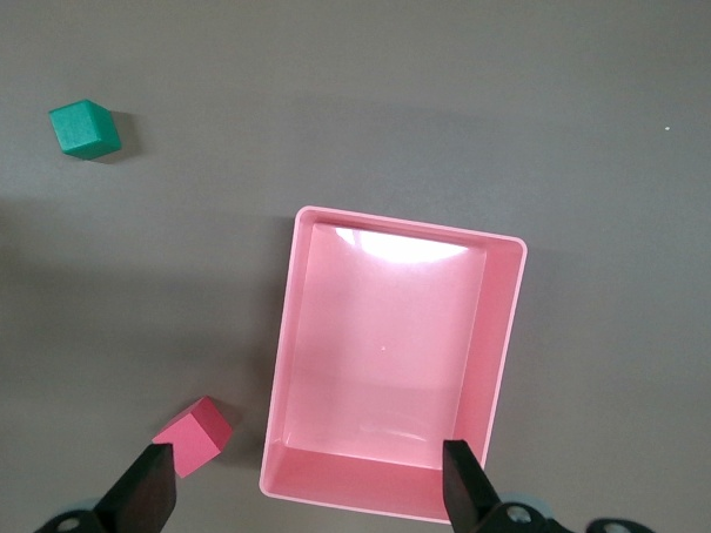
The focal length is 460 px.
To be level with the pink rectangular plastic bin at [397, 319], the gripper must still advance 40.5 cm.
For the fingers to line up with the pink rectangular plastic bin, the hand should shift 8.9 cm right.
